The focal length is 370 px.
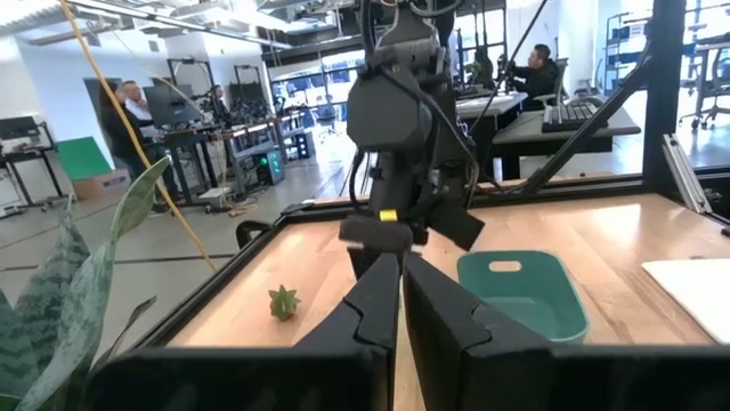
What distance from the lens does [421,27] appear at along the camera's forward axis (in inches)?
14.24

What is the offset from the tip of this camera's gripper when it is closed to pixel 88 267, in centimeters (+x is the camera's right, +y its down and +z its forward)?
(-13.0, 0.6, 4.7)

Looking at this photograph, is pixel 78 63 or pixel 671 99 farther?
pixel 78 63

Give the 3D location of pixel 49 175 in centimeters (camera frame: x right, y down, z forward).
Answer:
(-416.6, -44.4, 477.8)

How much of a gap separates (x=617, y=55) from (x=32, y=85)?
695.0cm

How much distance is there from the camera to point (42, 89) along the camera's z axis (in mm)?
4663

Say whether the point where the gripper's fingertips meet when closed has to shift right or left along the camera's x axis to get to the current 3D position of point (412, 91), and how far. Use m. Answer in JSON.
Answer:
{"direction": "right", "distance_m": 0.022}

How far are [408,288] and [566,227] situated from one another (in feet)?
1.888

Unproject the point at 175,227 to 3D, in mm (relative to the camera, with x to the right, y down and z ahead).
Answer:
(-2101, 202, 3999)

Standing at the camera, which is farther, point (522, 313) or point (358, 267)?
point (522, 313)

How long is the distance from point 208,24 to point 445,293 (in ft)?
19.284

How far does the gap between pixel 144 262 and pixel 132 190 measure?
358.1 centimetres

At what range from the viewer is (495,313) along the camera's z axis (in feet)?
0.227

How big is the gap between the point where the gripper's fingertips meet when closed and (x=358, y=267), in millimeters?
228

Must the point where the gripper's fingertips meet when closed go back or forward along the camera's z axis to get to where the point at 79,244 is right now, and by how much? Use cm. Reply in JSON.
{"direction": "forward", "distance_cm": 9.0}

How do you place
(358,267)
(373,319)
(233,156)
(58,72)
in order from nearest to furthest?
(373,319) → (358,267) → (233,156) → (58,72)

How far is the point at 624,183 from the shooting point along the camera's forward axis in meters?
0.696

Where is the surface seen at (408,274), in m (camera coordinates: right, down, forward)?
(0.010, 0.017, 0.094)

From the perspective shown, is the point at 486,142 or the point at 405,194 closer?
the point at 405,194

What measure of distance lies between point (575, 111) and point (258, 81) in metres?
4.615

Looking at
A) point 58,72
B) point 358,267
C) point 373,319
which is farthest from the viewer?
point 58,72

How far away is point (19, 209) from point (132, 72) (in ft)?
7.578

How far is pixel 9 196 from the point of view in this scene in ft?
15.085

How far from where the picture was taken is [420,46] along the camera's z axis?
1.113ft

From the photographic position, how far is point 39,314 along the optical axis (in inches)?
7.53

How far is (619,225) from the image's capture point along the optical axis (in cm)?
56.3

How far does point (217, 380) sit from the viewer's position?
0.035 meters
